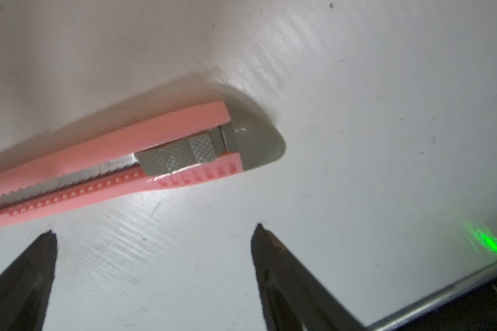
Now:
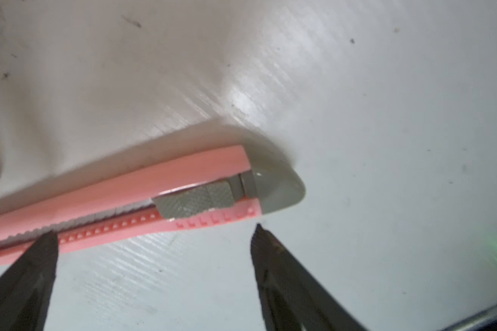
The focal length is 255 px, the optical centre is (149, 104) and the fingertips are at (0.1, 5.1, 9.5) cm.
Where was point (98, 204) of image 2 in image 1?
[83, 163]
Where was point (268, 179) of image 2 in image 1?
[249, 135]
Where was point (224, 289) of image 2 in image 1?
[207, 257]
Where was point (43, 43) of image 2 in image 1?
out of view
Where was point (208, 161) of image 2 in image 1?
[190, 116]
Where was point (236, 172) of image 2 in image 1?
[217, 124]
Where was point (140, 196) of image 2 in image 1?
[124, 153]
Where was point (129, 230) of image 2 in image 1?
[113, 189]
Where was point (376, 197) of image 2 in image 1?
[351, 162]
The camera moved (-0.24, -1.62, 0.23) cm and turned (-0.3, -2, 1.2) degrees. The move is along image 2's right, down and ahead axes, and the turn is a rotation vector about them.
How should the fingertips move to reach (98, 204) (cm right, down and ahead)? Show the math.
In image 1: (83, 163)
Lens distortion: small
Without the rotation = (83, 163) rotated by (0.3, 2, -1.2) degrees = (94, 162)
Disparity in y = 162 − 204 = -42 px
Pixels from centre = 162 − 104 = 58 px
Depth = (focal length × move down − pixels from centre × move ahead) ÷ disparity = (255 × (-1.62) − 58 × 0.23) ÷ (-42) = (-413.1 − 13.34) ÷ (-42) = -426.44 ÷ (-42) = 10.2 cm
Right of the camera ≈ -2.1 cm
Down from the camera ≈ 3.7 cm
Offset = (right, down, depth) − fingertips = (-2.1, 3.7, 10.2) − (0.1, 5.1, 9.5) = (-2.2, -1.4, 0.7) cm
Between the fingers? maybe
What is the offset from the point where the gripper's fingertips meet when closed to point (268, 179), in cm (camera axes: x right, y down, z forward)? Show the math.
In image 1: (249, 135)
Lens distortion: small
Without the rotation = (249, 135) rotated by (0.3, 2, -1.2) degrees = (260, 132)
Disparity in y = 132 − 179 = -47 px
Pixels from centre = 132 − 104 = 28 px
Depth = (focal length × move down − pixels from centre × move ahead) ÷ disparity = (255 × (-1.62) − 28 × 0.23) ÷ (-47) = (-413.1 − 6.44) ÷ (-47) = -419.54 ÷ (-47) = 8.9 cm
Right of the camera = (x − centre x) × depth ÷ focal length = (268 − 149) × 8.9 ÷ 255 = 4.2 cm
Down from the camera = (y − centre y) × depth ÷ focal length = (179 − 104) × 8.9 ÷ 255 = 2.6 cm
Offset = (right, down, depth) − fingertips = (4.2, 2.6, 8.9) − (0.1, 5.1, 9.5) = (4.1, -2.5, -0.6) cm
Between the fingers? no
